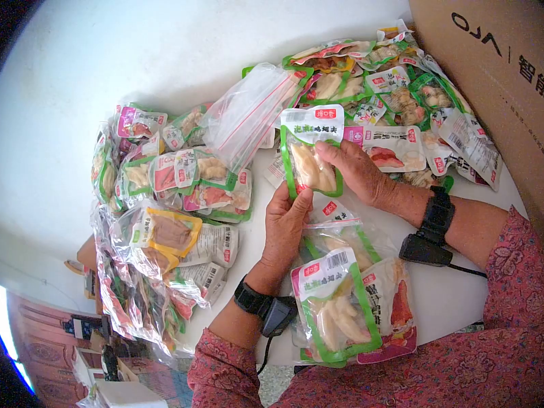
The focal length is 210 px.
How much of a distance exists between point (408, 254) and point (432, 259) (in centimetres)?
3.5

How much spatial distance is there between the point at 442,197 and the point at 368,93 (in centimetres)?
21.5

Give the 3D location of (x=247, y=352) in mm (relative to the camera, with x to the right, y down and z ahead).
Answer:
(-44, 231, 266)

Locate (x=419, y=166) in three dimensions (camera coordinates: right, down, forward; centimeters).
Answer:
(21.1, -5.5, 24.3)

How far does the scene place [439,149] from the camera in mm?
230

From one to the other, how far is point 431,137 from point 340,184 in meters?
0.174

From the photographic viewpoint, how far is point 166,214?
35.9 centimetres

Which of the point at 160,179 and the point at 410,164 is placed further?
the point at 160,179

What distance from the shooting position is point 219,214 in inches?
15.49

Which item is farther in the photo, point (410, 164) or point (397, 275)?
point (410, 164)

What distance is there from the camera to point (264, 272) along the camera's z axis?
0.279 metres

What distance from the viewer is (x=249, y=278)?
0.948ft

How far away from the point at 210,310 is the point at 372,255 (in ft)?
1.050

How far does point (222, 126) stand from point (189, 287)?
31.1 centimetres

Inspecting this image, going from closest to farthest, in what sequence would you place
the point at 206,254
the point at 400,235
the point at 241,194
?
the point at 400,235, the point at 206,254, the point at 241,194

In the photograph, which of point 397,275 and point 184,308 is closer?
point 397,275

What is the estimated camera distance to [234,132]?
369mm

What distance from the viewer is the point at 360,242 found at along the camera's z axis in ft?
0.861

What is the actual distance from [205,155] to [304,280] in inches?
11.68

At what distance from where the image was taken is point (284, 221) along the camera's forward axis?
0.273 meters

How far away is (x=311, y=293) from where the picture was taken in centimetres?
23.9

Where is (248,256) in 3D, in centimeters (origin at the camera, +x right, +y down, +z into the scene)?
(-4.4, 9.6, 37.4)

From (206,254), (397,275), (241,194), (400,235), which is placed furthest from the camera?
(241,194)
